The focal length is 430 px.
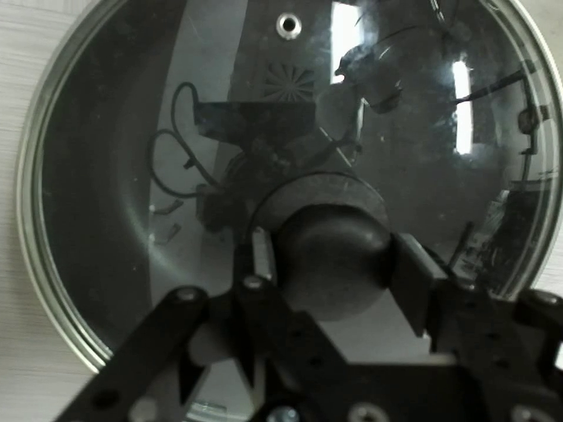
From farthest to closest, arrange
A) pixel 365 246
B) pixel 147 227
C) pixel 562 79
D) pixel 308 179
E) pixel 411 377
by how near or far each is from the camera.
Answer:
pixel 562 79
pixel 147 227
pixel 308 179
pixel 365 246
pixel 411 377

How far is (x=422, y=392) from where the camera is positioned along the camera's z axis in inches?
3.57

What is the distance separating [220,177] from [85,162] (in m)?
0.063

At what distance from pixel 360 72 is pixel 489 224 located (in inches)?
4.05

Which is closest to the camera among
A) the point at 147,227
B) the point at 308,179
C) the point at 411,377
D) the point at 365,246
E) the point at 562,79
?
the point at 411,377

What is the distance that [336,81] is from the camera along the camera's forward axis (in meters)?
0.198

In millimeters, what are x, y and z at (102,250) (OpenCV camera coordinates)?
(-87, 19, 205)

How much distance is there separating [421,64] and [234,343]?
154 mm

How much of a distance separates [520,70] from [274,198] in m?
0.129

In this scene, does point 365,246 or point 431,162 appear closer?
point 365,246

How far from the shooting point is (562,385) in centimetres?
12.4

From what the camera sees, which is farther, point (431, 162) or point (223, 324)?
point (431, 162)

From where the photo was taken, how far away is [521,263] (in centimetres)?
23.0

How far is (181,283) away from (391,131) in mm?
127

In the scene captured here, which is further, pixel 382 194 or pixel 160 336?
pixel 382 194

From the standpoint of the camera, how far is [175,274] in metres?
0.213

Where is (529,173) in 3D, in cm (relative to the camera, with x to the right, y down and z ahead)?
(12.1, -1.8, 22.0)

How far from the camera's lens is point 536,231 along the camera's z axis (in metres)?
0.227

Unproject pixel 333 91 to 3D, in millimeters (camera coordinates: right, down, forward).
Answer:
(24, -55, 199)

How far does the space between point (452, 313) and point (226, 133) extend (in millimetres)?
127

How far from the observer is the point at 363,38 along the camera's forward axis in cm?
19.5

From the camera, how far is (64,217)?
0.198 metres

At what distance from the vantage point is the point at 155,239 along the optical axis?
0.681 feet
